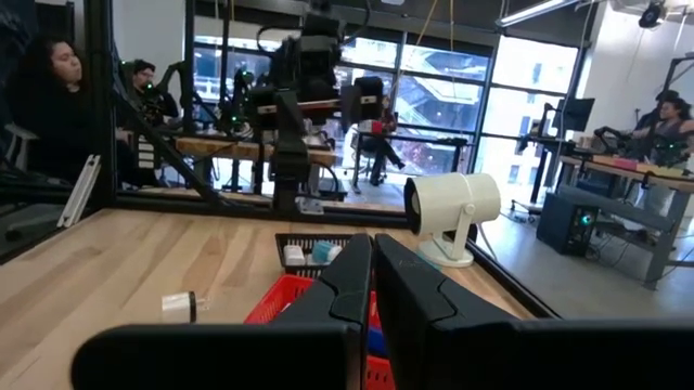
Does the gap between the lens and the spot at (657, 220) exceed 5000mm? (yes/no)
No.

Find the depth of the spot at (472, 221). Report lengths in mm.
Depth: 614mm.

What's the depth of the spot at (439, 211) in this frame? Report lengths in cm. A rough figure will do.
The spot at (439, 211) sits about 60cm away.

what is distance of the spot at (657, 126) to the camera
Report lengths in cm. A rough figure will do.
Approximately 302cm.

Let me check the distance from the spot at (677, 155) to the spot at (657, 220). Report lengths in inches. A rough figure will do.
~26in

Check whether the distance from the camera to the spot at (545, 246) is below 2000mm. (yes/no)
No.

